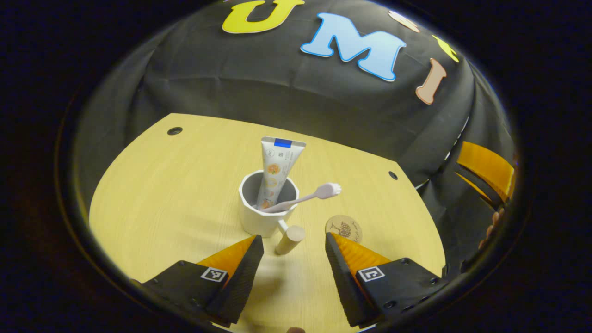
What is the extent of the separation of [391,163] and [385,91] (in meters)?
0.42

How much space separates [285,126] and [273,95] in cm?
15.0

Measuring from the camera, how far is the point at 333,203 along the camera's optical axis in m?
0.35

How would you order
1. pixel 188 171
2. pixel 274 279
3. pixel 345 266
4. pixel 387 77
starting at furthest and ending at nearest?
pixel 387 77
pixel 188 171
pixel 274 279
pixel 345 266

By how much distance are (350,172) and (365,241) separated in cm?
27.0

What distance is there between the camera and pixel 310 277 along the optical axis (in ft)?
0.61

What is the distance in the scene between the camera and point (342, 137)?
60.8 centimetres

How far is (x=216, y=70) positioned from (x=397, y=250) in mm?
884

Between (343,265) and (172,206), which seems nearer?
(343,265)

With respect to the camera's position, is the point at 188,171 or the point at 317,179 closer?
the point at 188,171

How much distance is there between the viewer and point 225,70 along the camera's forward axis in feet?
1.25

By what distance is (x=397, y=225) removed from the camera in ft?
1.11

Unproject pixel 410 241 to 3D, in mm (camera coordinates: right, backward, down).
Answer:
(350, -296, 248)

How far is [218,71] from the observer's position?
1.243 ft

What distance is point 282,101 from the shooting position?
0.50 metres

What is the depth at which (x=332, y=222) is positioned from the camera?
0.30 m

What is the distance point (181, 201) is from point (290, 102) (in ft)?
1.63

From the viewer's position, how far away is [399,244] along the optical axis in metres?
0.28

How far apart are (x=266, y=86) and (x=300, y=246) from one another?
0.56 meters

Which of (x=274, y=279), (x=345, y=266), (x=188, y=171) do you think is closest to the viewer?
(x=345, y=266)

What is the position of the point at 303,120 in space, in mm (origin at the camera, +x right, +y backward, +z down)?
(30, -554, -223)

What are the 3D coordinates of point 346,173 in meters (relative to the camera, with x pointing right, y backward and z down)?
(0.166, -0.465, 0.011)

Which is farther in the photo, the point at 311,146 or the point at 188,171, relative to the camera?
the point at 311,146
